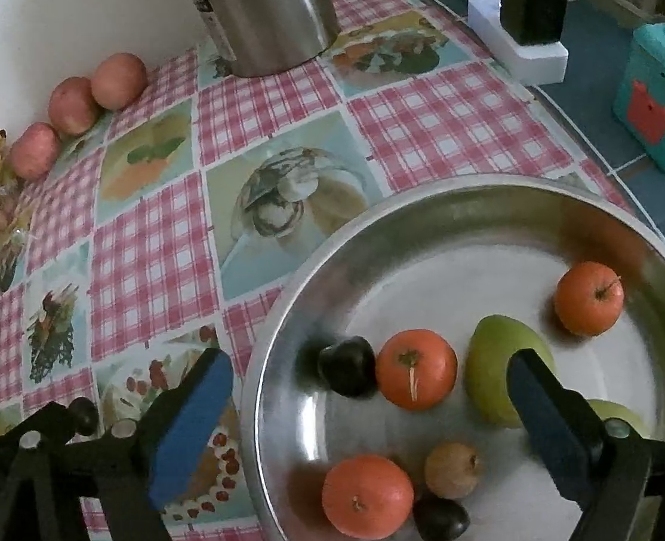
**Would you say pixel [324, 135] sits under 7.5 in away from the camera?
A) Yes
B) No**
B)

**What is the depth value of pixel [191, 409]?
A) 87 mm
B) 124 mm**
A)

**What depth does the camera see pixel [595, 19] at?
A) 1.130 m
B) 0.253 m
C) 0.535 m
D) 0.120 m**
B)

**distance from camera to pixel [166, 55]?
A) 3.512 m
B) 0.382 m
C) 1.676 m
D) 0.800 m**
B)

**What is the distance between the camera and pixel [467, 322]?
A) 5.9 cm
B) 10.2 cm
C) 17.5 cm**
C)

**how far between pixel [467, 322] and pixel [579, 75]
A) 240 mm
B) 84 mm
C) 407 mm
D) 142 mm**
A)

